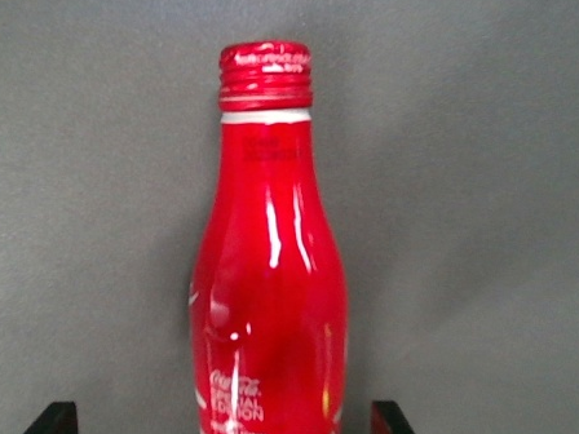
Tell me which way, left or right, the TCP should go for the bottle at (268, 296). It's right for the bottle at (268, 296).
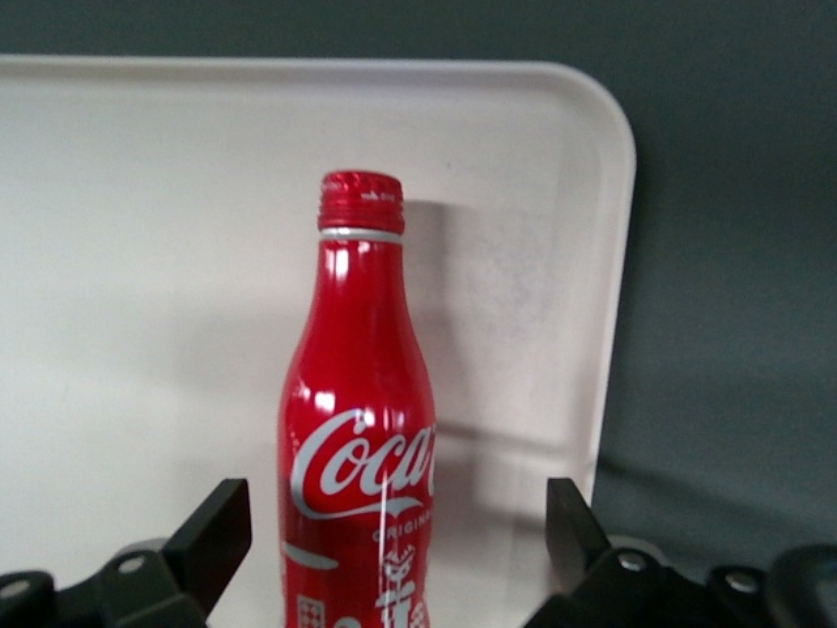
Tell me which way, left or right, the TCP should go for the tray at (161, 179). It's left for the tray at (161, 179).
